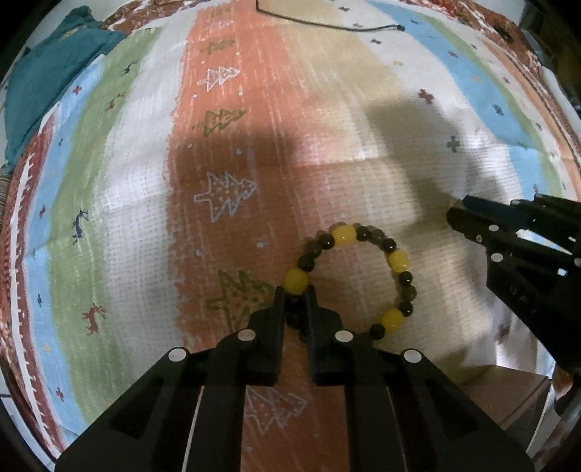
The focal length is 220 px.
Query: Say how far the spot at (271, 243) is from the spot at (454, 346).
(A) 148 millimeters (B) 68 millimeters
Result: (A)
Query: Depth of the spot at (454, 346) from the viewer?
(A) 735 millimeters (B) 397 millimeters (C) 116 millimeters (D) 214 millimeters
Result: (C)
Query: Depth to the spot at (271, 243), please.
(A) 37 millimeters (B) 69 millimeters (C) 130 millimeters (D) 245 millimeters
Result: (C)
